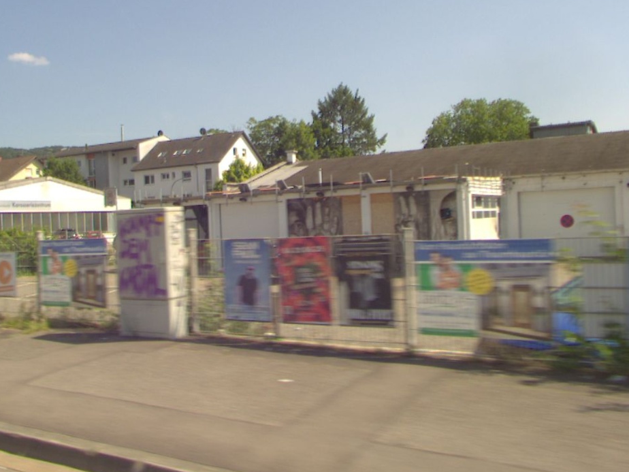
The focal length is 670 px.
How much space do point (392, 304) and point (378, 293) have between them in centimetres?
17

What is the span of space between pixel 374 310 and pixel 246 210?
2379 centimetres

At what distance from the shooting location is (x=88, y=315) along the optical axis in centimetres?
816

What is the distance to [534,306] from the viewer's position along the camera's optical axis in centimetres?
598

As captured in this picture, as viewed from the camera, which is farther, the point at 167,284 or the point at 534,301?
the point at 167,284

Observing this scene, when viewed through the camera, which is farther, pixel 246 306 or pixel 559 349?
pixel 246 306

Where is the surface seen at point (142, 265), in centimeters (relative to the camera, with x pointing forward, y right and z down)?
(734, -193, 32)

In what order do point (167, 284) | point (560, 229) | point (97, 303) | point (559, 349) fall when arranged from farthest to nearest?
point (560, 229) → point (97, 303) → point (167, 284) → point (559, 349)

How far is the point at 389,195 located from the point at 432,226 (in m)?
2.07

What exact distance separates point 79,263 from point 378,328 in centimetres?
406

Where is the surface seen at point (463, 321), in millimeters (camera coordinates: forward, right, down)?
(6239, 1318, 743)

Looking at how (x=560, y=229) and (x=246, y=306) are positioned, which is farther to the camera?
(x=560, y=229)

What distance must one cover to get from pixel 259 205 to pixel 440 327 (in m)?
23.8

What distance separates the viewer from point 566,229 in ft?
104

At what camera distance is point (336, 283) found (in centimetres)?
670

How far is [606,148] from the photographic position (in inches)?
1373

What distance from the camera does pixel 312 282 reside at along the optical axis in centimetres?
688

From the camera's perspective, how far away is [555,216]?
104 feet

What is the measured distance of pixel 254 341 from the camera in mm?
7161

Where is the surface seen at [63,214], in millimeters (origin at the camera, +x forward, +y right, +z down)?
(55579, -21672, -1748)

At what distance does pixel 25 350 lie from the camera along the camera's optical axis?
22.7 ft

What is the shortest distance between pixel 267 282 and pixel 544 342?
8.99 ft

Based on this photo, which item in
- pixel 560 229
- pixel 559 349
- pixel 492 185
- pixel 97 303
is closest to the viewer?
pixel 559 349
